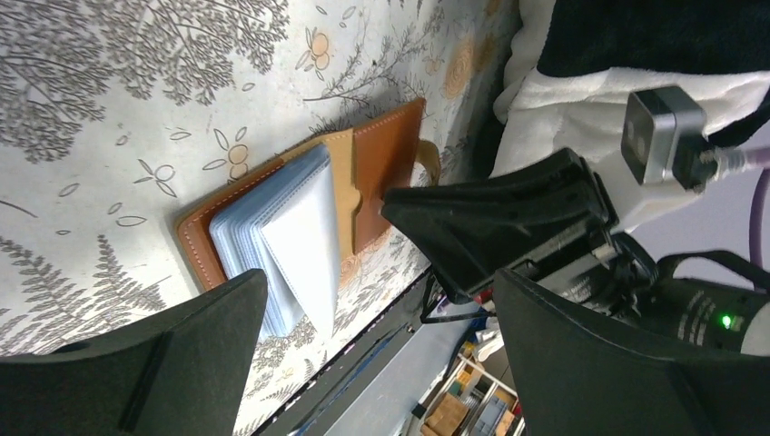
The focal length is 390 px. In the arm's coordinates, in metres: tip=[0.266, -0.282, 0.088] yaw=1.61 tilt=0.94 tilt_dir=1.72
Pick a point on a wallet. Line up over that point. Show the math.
Wallet: at (273, 232)
Where the gripper would land: (279, 210)
Gap right in the image: about -0.008 m
Gap up in the image: about -0.006 m
Image right, in the arm's axes = (cos(yaw), sin(yaw)) = (cos(1.61), sin(1.61)) = (-0.039, 0.999)
Image up, in the arm's axes = (-sin(yaw), cos(yaw)) = (-0.999, -0.039)
Move = gap right * image right + gap up * image up = -0.008 * (-0.039, 0.999) + (-0.006) * (-0.999, -0.039) = (0.006, -0.008) m
New position = tip + move = (0.266, -0.282) + (0.006, -0.008) = (0.272, -0.290) m
Distance to move = sqrt(0.006^2 + (-0.008)^2) = 0.010 m
Lined up already (within 0.02 m)? 0.010 < 0.02, so yes
